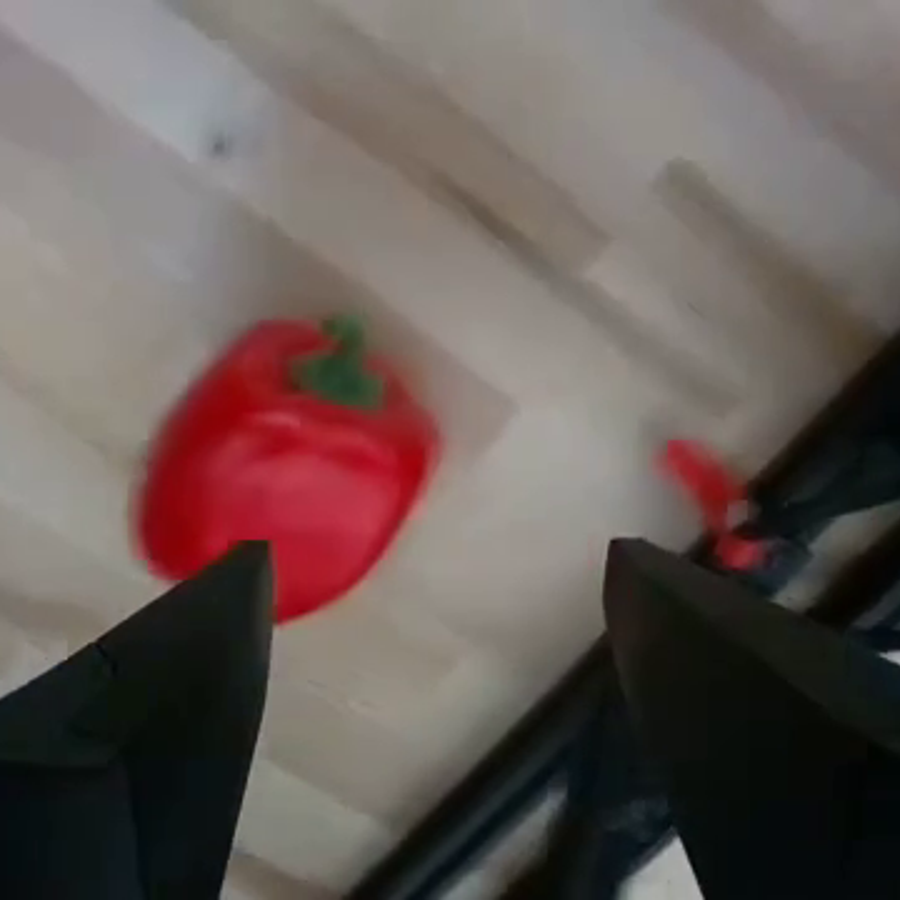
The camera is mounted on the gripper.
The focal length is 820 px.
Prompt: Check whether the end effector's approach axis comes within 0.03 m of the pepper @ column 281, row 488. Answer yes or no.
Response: No.

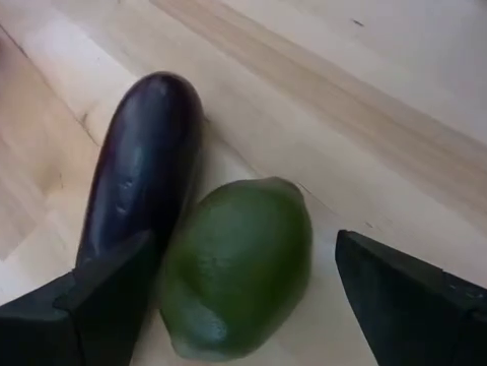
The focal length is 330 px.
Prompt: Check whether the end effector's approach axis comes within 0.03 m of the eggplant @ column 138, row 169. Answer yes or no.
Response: No.

